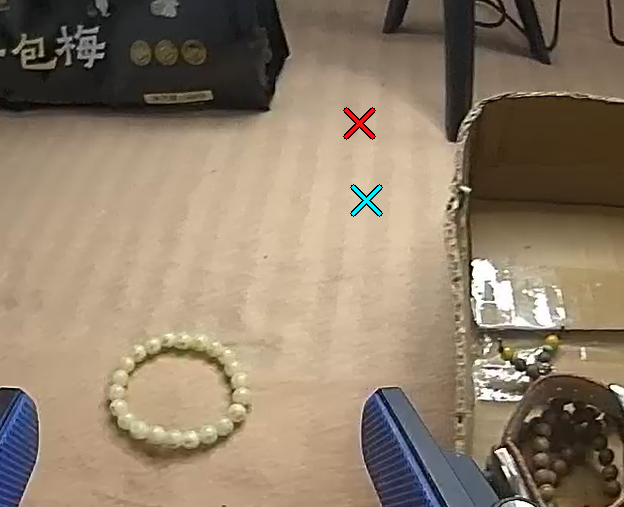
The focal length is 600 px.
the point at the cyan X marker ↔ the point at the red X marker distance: 0.066m
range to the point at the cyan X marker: 0.314m
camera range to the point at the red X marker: 0.356m
